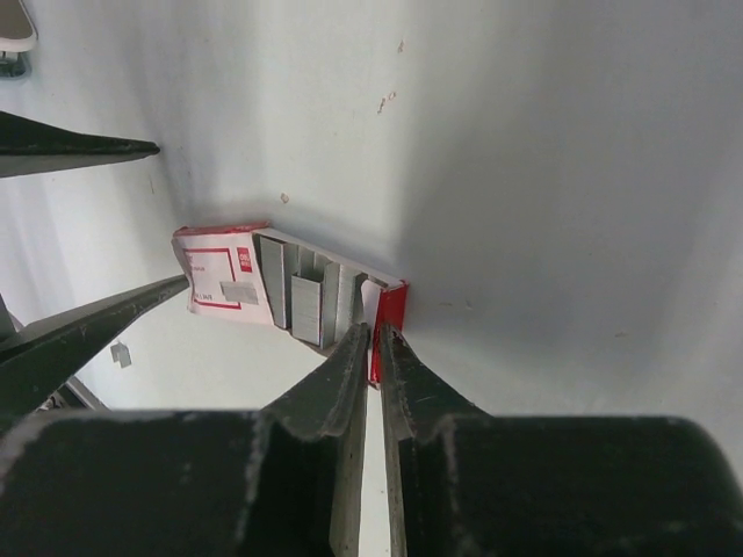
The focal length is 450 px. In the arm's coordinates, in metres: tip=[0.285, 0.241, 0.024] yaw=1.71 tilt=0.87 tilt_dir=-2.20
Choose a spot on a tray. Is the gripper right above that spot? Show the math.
Tray: at (391, 315)
Where the gripper would land: (385, 319)
Offset right in the image ≈ 0.007 m
Offset up in the image ≈ 0.006 m
Image right, in the arm's axes = (cos(yaw), sin(yaw)) = (cos(1.71), sin(1.71)) = (-0.139, 0.990)
Image up, in the arm's axes = (-sin(yaw), cos(yaw)) = (-0.990, -0.139)
Move = offset right × image right + offset up × image up = 0.007 × (-0.139, 0.990) + 0.006 × (-0.990, -0.139) = (-0.007, 0.006) m
Goal = tip + move = (0.285, 0.241) + (-0.007, 0.006) = (0.278, 0.247) m
Distance to move = √((-0.007)² + 0.006²) = 0.009 m
Lined up (within 0.02 m)? 0.009 < 0.02, so yes
